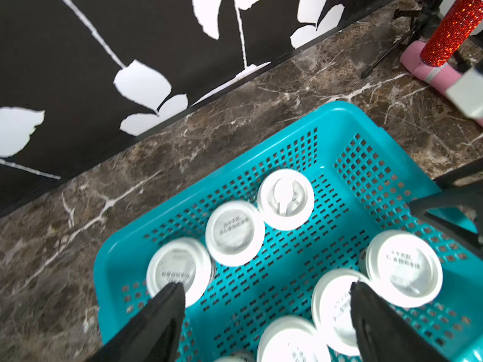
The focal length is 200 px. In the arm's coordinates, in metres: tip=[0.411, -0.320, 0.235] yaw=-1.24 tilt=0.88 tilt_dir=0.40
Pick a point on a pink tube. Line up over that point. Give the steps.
Pink tube: at (436, 74)
Where the gripper would land: (279, 277)
Error right in the picture ≈ 0.281 m
Error up in the picture ≈ 0.299 m
Picture right, in the arm's axes = (cos(yaw), sin(yaw)) = (cos(-1.24), sin(-1.24)) = (0.325, -0.946)
Picture up, in the arm's axes = (-sin(yaw), cos(yaw)) = (0.946, 0.325)
Move = error right × picture right + error up × picture up = 0.281 × (0.325, -0.946) + 0.299 × (0.946, 0.325) = (0.374, -0.169) m
New position = tip + move = (0.411, -0.320) + (0.374, -0.169) = (0.785, -0.489) m
Distance to move = √(0.374² + (-0.169)²) = 0.410 m
Lined up before moving (within 0.02 m)? 0.410 ≥ 0.02, so no
